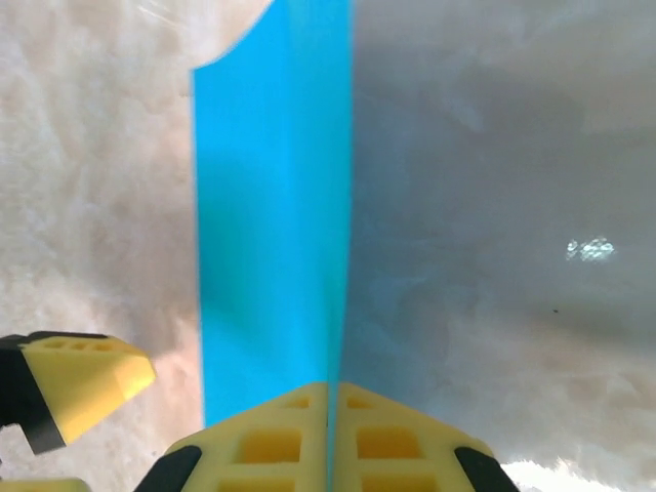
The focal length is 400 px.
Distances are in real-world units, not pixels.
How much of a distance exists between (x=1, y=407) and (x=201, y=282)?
111 millimetres

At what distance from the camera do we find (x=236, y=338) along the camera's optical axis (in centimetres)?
19.6

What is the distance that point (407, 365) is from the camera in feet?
0.470

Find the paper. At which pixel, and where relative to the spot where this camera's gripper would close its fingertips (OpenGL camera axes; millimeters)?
(273, 204), offset (-24, 55, -79)

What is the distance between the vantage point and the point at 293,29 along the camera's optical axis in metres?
0.158

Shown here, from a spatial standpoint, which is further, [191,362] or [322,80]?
[191,362]

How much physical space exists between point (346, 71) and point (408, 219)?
0.060 metres

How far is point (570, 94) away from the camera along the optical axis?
0.351 ft

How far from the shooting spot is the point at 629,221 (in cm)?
10.2

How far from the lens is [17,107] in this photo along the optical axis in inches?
13.85

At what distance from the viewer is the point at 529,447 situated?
12.1cm

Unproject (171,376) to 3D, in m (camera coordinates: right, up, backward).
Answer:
(-0.093, -0.075, -0.237)

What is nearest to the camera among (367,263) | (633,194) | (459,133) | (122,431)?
(633,194)

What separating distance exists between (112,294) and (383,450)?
0.256 meters

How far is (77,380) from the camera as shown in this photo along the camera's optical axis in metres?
0.199

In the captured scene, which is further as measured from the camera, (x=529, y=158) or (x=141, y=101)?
(x=141, y=101)

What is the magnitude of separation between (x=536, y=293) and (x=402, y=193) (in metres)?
0.053

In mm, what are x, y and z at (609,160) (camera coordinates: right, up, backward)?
(73, 23, -103)
